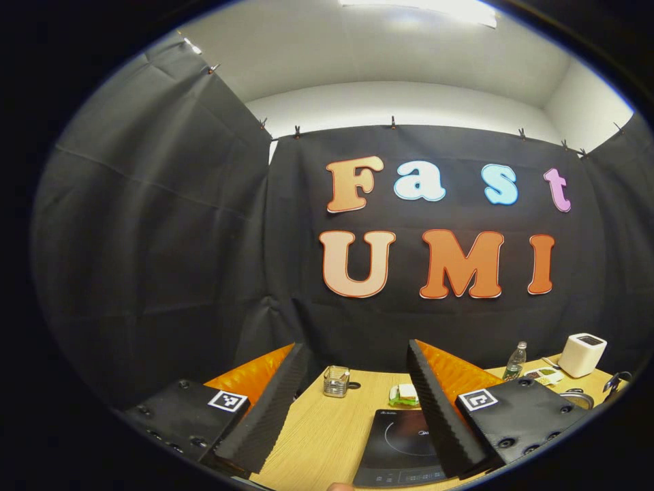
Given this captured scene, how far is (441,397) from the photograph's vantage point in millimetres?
64

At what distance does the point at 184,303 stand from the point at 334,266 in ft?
1.976

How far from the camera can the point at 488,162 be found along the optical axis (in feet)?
2.365

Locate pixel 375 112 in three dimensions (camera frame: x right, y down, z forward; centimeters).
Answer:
(40.9, -143.0, 167.2)

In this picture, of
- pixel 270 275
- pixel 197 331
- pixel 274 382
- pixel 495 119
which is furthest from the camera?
pixel 495 119

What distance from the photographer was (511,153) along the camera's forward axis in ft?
2.201

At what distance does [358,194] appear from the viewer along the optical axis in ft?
2.971

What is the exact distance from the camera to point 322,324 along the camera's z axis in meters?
0.897

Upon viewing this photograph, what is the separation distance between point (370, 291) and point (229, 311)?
560mm

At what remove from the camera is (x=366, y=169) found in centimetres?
90.7

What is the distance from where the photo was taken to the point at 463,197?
29.47 inches

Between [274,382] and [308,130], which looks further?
[308,130]

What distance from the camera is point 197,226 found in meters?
0.619

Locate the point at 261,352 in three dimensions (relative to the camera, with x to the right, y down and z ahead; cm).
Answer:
(-30.5, 53.7, 83.6)

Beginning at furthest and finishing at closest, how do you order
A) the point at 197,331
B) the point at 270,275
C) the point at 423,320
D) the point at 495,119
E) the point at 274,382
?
1. the point at 495,119
2. the point at 270,275
3. the point at 423,320
4. the point at 197,331
5. the point at 274,382

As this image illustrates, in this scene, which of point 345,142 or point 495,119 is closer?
point 345,142

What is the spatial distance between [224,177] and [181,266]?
0.413m

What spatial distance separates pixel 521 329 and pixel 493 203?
622 mm

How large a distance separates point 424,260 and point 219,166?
88.8cm

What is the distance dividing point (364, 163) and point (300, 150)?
37.3 centimetres

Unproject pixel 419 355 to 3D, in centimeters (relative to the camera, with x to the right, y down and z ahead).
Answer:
(5.5, 7.7, 10.8)

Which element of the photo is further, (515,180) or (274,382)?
(515,180)

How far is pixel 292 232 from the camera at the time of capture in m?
0.992
